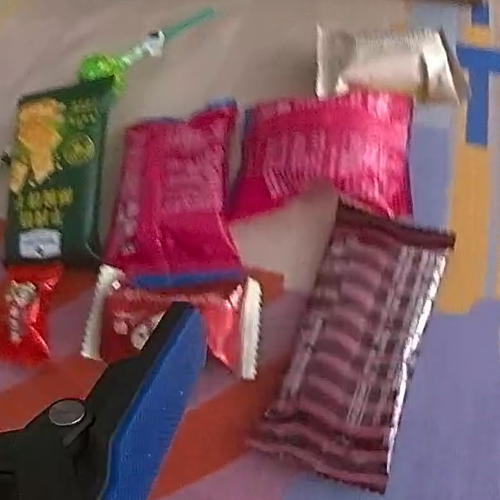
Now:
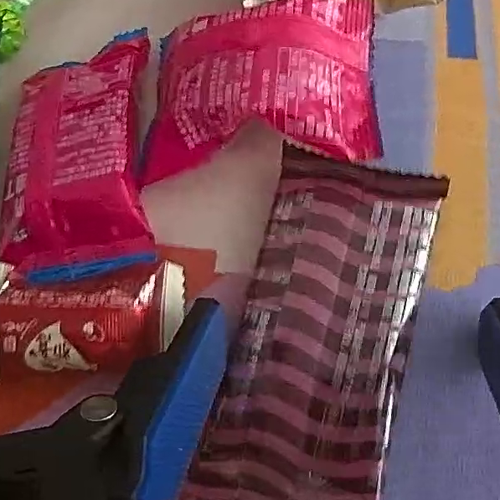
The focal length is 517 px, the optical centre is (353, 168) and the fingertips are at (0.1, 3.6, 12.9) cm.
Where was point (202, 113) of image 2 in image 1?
[285, 173]
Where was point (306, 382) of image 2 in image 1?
[345, 368]
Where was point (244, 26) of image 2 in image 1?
[320, 113]
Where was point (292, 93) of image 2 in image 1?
[352, 165]
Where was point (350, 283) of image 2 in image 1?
[381, 302]
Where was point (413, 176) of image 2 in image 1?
[430, 231]
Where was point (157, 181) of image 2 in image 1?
[241, 218]
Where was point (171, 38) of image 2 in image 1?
[257, 111]
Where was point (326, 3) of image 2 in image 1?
[378, 99]
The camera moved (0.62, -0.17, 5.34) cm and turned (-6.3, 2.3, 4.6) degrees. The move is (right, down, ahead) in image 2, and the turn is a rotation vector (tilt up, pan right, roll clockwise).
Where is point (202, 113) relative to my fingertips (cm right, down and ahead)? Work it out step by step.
Match in image 1: (285, 173)
Lens distortion: small
Without the rotation = (285, 173) rotated by (6.3, -2.3, -4.6) degrees = (262, 122)
Disparity in x = 262 − 202 = 60 px
Pixels from centre = 262 − 353 = -91 px
Depth = (focal length × move right − pixels from centre × move ahead) ÷ disparity = (517 × 0.62 − (-91) × 5.34) ÷ 60 = (320.54 − (-485.94)) ÷ 60 = 806.48 ÷ 60 = 13.4 cm
Right of the camera ≈ -4.1 cm
Down from the camera ≈ -1.5 cm
From the fingertips = (right, down, depth) − fingertips = (-4.1, -1.5, 13.4) − (0.1, 3.6, 12.9) = (-4.2, -5.1, 0.5) cm
Between the fingers? no
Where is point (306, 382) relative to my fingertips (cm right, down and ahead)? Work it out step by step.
Match in image 1: (345, 368)
Lens distortion: large, but it mostly cancels out here
Without the rotation = (345, 368) rotated by (6.3, -2.3, -4.6) degrees = (338, 306)
Disparity in y = 306 − 382 = -76 px
Pixels from centre = 306 − 168 = 138 px
Depth = (focal length × move down − pixels from centre × move ahead) ÷ disparity = (517 × (-0.17) − 138 × 5.34) ÷ (-76) = (-87.89 − 736.92) ÷ (-76) = -824.81 ÷ (-76) = 10.9 cm
Right of the camera ≈ -1.1 cm
Down from the camera ≈ 4.8 cm
From the fingertips = (right, down, depth) − fingertips = (-1.1, 4.8, 10.9) − (0.1, 3.6, 12.9) = (-1.2, 1.2, -2.0) cm
Between the fingers? yes
